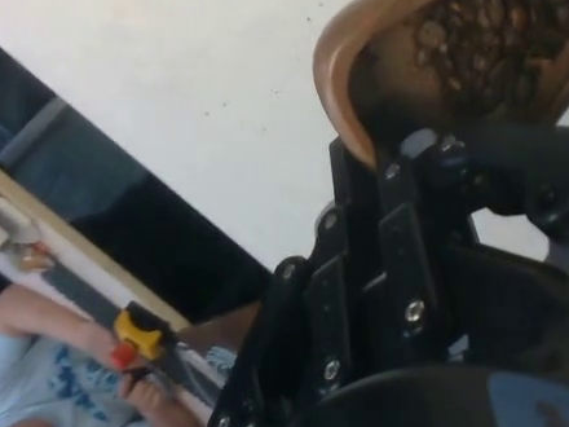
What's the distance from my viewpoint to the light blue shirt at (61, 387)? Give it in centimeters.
Around 182.1 centimeters.
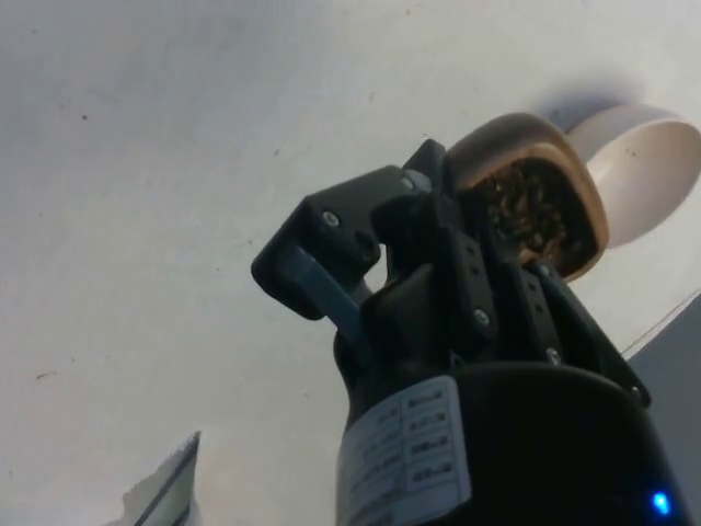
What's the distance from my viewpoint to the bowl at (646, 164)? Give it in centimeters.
Around 52.1 centimeters.
